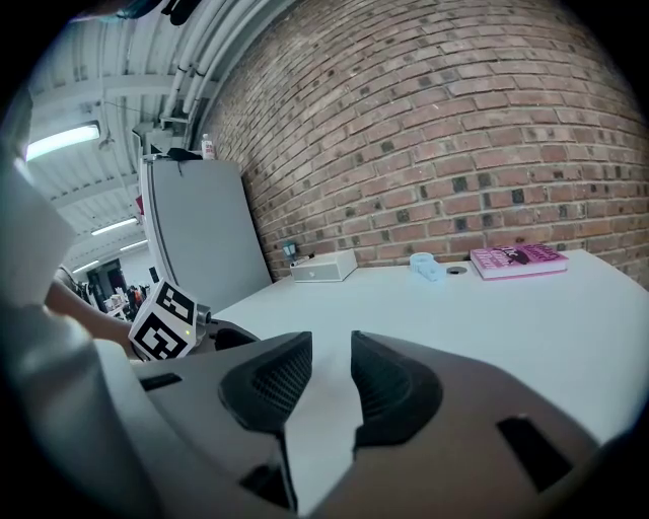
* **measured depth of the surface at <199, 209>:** 61 centimetres
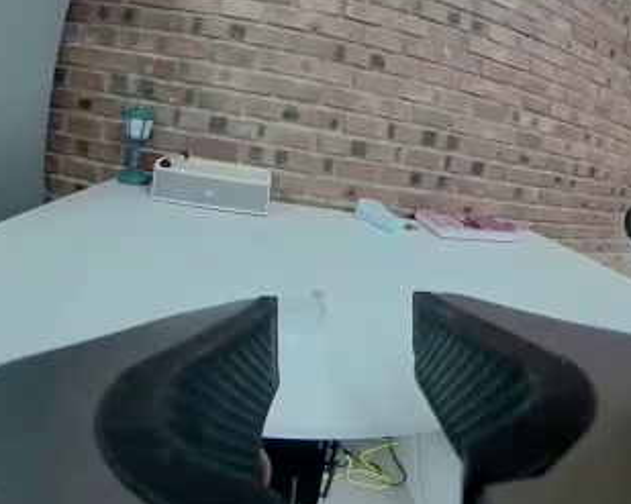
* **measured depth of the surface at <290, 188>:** 77 centimetres
